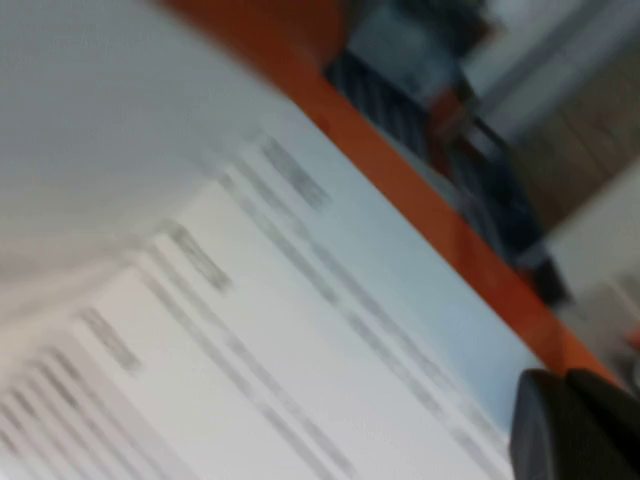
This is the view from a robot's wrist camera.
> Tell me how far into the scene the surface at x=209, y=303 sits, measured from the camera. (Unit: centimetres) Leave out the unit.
13.8
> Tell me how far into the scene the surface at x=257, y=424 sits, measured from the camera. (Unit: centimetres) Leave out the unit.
13.8
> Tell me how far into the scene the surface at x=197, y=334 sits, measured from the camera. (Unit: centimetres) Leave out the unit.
13.9
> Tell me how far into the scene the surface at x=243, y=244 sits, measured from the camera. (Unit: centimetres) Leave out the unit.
13.7
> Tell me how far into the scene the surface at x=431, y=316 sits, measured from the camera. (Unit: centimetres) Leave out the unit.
13.2
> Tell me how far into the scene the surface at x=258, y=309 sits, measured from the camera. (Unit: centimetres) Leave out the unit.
13.7
